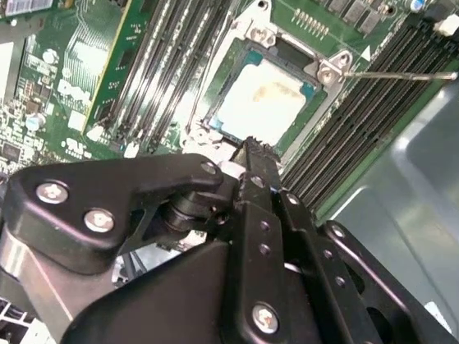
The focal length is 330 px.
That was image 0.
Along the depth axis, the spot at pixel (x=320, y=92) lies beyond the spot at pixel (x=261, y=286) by 5 inches.
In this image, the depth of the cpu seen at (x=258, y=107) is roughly 8 inches.
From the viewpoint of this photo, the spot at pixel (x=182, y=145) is 9 inches away.
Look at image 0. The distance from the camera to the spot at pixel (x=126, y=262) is 9 inches.
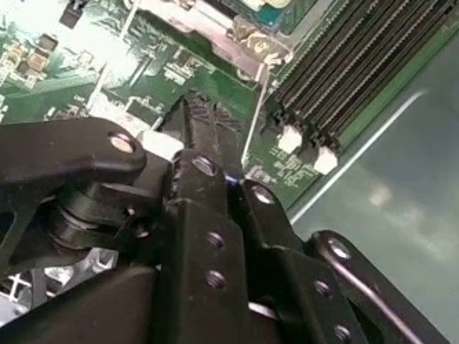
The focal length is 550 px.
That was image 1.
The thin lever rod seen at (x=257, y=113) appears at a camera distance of 10 inches.
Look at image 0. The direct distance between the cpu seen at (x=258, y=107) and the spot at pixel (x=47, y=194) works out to 6 inches.
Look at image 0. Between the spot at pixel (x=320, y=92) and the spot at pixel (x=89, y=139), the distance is 6 inches.
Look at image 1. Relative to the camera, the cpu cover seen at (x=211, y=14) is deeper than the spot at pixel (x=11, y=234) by 5 inches.
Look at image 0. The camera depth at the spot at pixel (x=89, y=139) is 9 inches.
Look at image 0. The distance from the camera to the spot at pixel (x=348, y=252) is 4 inches.
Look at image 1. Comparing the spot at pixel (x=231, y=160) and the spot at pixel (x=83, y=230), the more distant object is the spot at pixel (x=231, y=160).
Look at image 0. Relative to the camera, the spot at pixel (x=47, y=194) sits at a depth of 3 inches.
